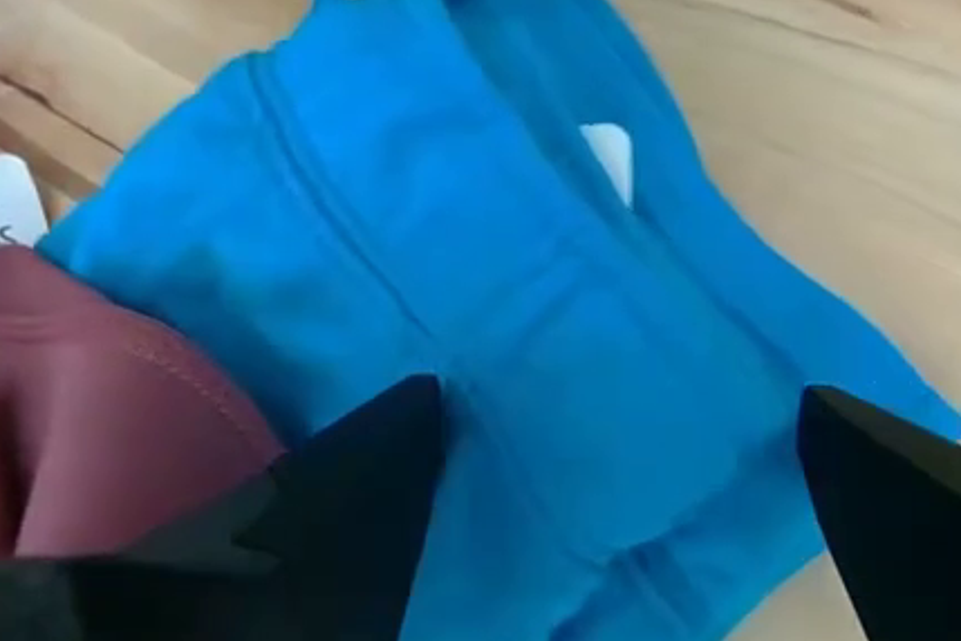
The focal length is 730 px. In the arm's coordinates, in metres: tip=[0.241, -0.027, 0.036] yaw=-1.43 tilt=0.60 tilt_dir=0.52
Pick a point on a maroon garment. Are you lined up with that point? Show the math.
Maroon garment: pixel (48, 426)
Going straight down, the gripper lands at: (626, 411)
Gap right in the picture ~ -0.087 m
Gap up in the picture ~ -0.003 m
Picture right, in the arm's axes = (cos(yaw), sin(yaw)) = (cos(-1.43), sin(-1.43)) = (0.140, -0.990)
Picture up, in the arm's axes = (-sin(yaw), cos(yaw)) = (0.990, 0.140)
Move = gap right * picture right + gap up * picture up = -0.087 * (0.140, -0.990) + (-0.003) * (0.990, 0.140) = (-0.015, 0.086) m
Target = tip + move = (0.241, -0.027) + (-0.015, 0.086) = (0.226, 0.059) m
Length of the move = sqrt((-0.015)**2 + 0.086**2) = 0.087 m
Lined up (within 0.02 m)? 0.087 >= 0.02, so no
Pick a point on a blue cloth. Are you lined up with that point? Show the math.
Blue cloth: pixel (361, 218)
Going straight down, the gripper lands at: (626, 411)
Gap right in the picture ~ -0.039 m
Gap up in the picture ~ 0.030 m
Picture right, in the arm's axes = (cos(yaw), sin(yaw)) = (cos(-1.43), sin(-1.43)) = (0.140, -0.990)
Picture up, in the arm's axes = (-sin(yaw), cos(yaw)) = (0.990, 0.140)
Move = gap right * picture right + gap up * picture up = -0.039 * (0.140, -0.990) + 0.030 * (0.990, 0.140) = (0.024, 0.043) m
Target = tip + move = (0.241, -0.027) + (0.024, 0.043) = (0.265, 0.016) m
Length of the move = sqrt(0.024**2 + 0.043**2) = 0.049 m
Lined up (within 0.02 m)? 0.049 >= 0.02, so no
